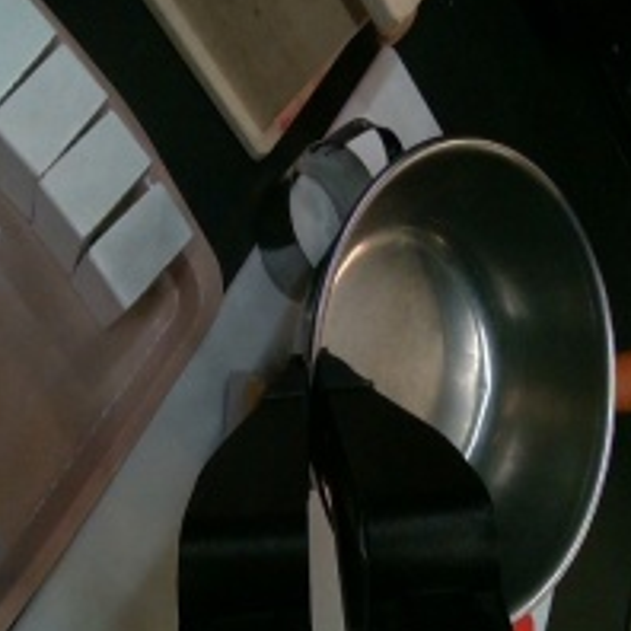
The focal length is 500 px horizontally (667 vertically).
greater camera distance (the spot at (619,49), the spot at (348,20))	the spot at (619,49)
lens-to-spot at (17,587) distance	158 millimetres
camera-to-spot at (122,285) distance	165 millimetres
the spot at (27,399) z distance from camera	173 millimetres
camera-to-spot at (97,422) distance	185 millimetres
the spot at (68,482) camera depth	175 millimetres
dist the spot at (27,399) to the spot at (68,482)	26 millimetres
